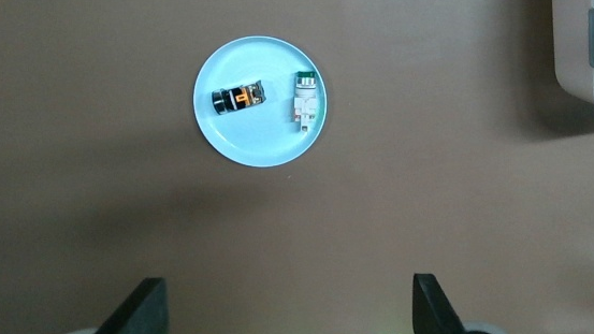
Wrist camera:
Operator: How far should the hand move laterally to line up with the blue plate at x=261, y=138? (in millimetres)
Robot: left 74
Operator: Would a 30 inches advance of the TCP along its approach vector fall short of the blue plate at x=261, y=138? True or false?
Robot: False
